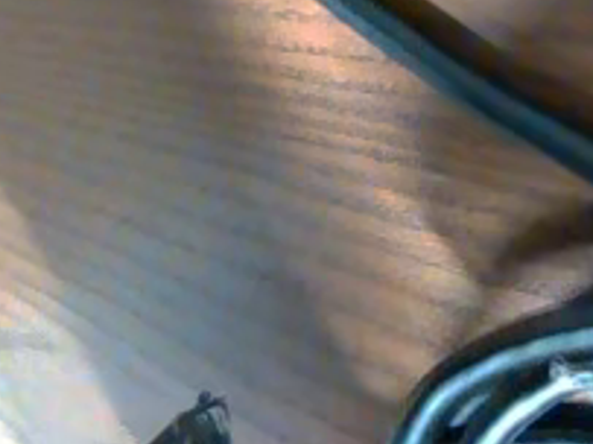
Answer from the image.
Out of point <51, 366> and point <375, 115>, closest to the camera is point <375, 115>.
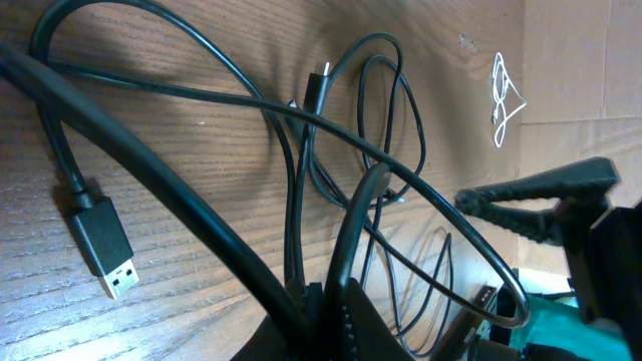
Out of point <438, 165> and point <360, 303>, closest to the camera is point <360, 303>.
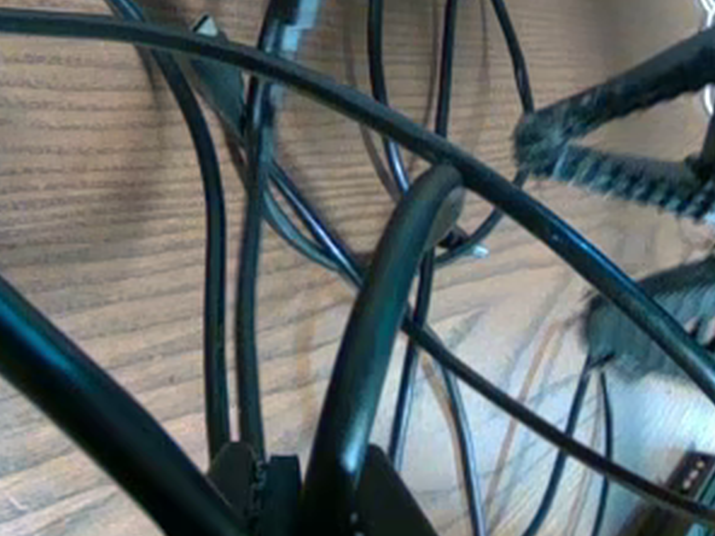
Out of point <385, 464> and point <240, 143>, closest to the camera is point <385, 464>.
